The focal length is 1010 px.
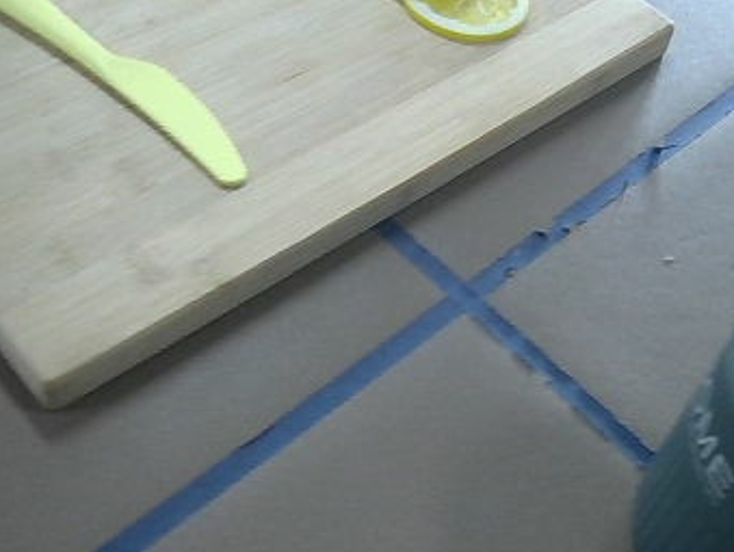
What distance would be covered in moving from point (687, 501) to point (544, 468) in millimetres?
67

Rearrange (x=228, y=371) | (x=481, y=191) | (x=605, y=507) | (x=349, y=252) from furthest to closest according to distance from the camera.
(x=481, y=191)
(x=349, y=252)
(x=228, y=371)
(x=605, y=507)

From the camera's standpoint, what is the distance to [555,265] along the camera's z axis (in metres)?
0.40

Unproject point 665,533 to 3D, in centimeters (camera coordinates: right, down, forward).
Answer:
(9.1, 7.9, 29.9)

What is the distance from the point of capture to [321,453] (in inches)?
13.34

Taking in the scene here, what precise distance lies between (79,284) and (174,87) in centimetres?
10.1

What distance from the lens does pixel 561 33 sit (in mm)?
466

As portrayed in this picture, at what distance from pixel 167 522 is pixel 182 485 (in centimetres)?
1.3

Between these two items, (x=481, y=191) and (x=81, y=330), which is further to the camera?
(x=481, y=191)

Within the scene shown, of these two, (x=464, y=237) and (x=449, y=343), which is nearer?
(x=449, y=343)

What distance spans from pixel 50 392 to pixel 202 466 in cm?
5.4

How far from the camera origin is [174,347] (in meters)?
0.36

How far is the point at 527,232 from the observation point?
0.41 meters

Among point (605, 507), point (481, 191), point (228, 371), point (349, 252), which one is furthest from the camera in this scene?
point (481, 191)

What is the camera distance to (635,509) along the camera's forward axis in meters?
0.33

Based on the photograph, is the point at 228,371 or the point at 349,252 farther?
the point at 349,252

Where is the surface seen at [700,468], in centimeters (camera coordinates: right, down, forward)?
(9.3, 5.4, 27.2)

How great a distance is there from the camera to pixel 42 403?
1.116ft

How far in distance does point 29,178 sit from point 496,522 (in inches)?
8.30

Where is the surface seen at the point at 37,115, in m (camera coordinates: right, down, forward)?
(-0.126, -0.062, 0.403)

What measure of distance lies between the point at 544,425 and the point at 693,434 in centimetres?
8.1

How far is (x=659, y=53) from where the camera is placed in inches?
19.03

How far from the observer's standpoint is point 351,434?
1.130 ft
